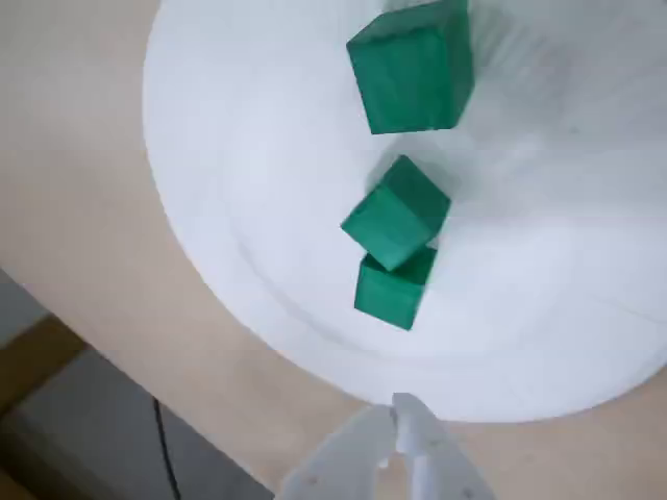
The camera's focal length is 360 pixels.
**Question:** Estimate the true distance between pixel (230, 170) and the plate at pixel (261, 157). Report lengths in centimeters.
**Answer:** about 1.6 cm

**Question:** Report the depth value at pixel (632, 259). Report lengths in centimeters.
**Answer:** about 9.9 cm

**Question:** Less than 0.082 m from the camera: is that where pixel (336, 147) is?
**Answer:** nope

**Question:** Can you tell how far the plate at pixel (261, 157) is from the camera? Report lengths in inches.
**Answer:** about 5.3 in

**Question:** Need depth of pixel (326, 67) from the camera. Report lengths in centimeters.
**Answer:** about 10.6 cm

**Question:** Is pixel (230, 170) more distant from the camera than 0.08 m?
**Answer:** yep

